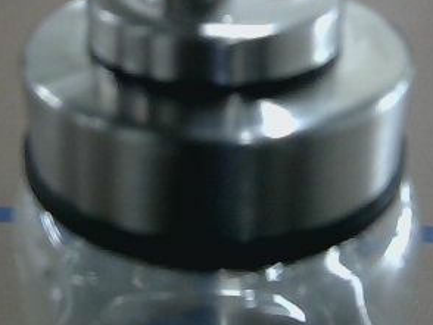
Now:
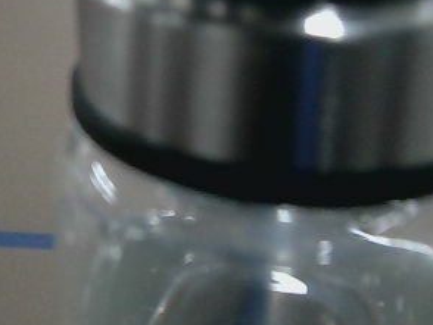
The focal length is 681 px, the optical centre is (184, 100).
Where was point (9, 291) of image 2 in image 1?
[14, 265]
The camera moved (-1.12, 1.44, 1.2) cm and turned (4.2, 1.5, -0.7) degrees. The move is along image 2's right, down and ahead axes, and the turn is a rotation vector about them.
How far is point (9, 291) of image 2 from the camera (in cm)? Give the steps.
Same point in image 1: (14, 265)
Lens distortion: small
With the camera's turn undone = (14, 265) rotated by (-4.2, -1.5, 0.7) degrees = (-11, 318)
Parallax in y = 318 - 291 = 27 px
Pixels from centre = 318 - 100 = 218 px
Depth = (focal length * move down - pixels from centre * move ahead) / parallax = (681 * 1.44 - 218 * 1.2) / 27 = (980.64 - 261.6) / 27 = 719.04 / 27 = 26.6 cm
